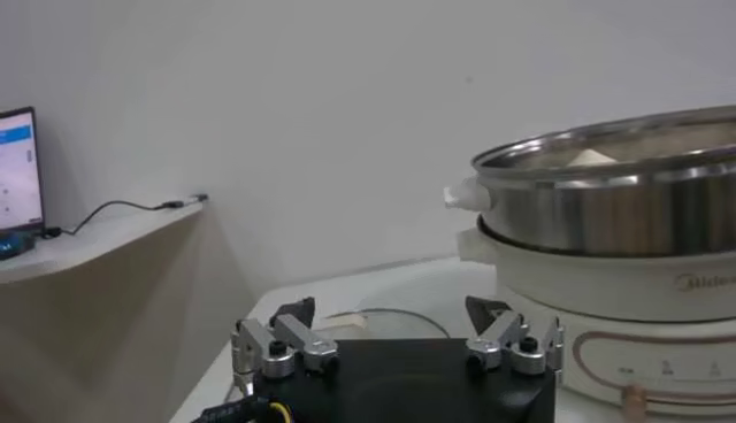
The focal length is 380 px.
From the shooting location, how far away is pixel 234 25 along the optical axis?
2.218ft

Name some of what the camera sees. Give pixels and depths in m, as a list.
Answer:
- steamer [621, 217]: 0.271 m

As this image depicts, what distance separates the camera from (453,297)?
0.595 m

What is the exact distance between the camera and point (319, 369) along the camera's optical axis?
0.165 meters

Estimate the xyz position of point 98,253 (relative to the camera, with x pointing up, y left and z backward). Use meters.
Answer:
(-0.051, 0.365, -0.499)

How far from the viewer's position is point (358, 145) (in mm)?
717

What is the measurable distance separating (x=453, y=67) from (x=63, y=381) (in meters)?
1.133

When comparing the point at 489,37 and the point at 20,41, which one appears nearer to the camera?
the point at 489,37

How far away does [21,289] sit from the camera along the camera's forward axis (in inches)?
33.22

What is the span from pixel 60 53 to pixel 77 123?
0.423 feet

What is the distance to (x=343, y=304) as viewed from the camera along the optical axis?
651 mm

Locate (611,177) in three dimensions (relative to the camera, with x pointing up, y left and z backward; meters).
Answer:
(0.027, -0.170, -0.266)

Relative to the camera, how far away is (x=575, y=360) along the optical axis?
1.071 ft

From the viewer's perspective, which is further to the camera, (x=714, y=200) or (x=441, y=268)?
(x=441, y=268)

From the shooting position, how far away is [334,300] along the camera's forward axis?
2.214 feet

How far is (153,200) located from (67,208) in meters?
0.196

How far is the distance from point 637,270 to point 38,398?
1268 millimetres

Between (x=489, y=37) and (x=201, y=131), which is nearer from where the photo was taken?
(x=489, y=37)
